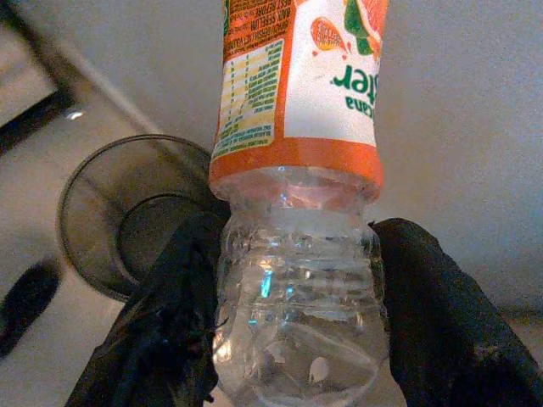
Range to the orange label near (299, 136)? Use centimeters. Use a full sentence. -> The camera is separated from the orange label near (299, 136) by 7.4 centimeters.
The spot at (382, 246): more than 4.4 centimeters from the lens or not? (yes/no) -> Yes.
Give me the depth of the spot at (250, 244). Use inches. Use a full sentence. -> Seen from the camera, the spot at (250, 244) lies at a depth of 3.1 inches.
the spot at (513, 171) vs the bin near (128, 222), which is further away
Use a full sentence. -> Comparing how far the spot at (513, 171) and the bin near (128, 222) are from the camera, the farther is the bin near (128, 222).
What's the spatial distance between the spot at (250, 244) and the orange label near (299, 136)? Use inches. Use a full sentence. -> The orange label near (299, 136) lies at a distance from the spot at (250, 244) of about 1.0 inches.
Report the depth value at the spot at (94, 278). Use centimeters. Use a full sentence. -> The spot at (94, 278) appears at a camera distance of 48.8 centimeters.
